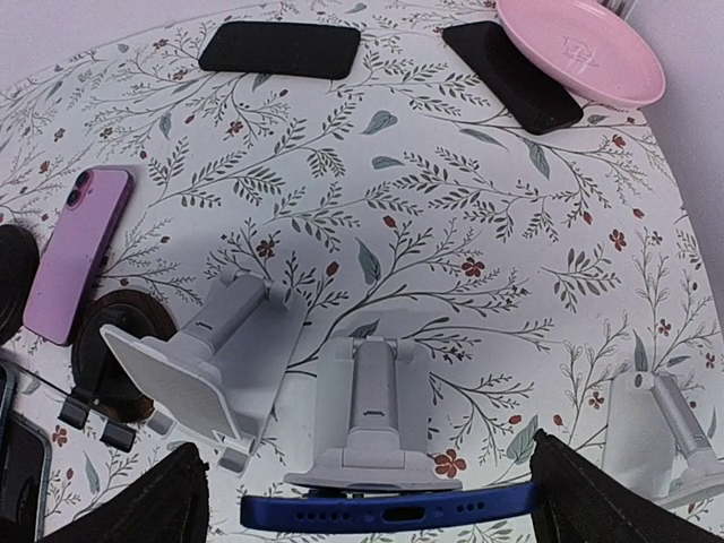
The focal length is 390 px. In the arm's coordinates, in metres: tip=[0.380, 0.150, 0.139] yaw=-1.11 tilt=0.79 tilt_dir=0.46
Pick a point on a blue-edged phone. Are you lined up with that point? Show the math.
Blue-edged phone: at (441, 509)
Where the gripper would land if it went straight down: (368, 466)
Offset right in the picture ≈ 0.014 m
Offset up in the picture ≈ -0.006 m
Picture right, in the arm's axes = (cos(yaw), sin(yaw)) = (cos(-1.11), sin(-1.11)) = (0.445, -0.896)
Picture up, in the arm's axes = (-sin(yaw), cos(yaw)) = (0.896, 0.445)
Move = offset right · picture right + offset up · picture up = 0.014 · (0.445, -0.896) + (-0.006) · (0.896, 0.445) = (0.001, -0.015) m
Goal = tip + move = (0.380, 0.150) + (0.001, -0.015) = (0.381, 0.135) m
Distance to move = √(0.001² + (-0.015)²) = 0.015 m
Lined up (within 0.02 m)? 0.015 < 0.02, so yes
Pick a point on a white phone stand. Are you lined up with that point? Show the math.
White phone stand: at (238, 381)
Where the gripper would land if it went straight down: (368, 466)
Offset right in the picture ≈ -0.079 m
Offset up in the picture ≈ 0.029 m
Picture right, in the arm's axes = (cos(yaw), sin(yaw)) = (cos(-1.11), sin(-1.11)) = (0.445, -0.896)
Picture up, in the arm's axes = (-sin(yaw), cos(yaw)) = (0.896, 0.445)
Move = offset right · picture right + offset up · picture up = -0.079 · (0.445, -0.896) + 0.029 · (0.896, 0.445) = (-0.009, 0.084) m
Goal = tip + move = (0.380, 0.150) + (-0.009, 0.084) = (0.371, 0.234) m
Distance to move = √((-0.009)² + 0.084²) = 0.084 m
Lined up (within 0.02 m)? 0.084 ≥ 0.02, so no
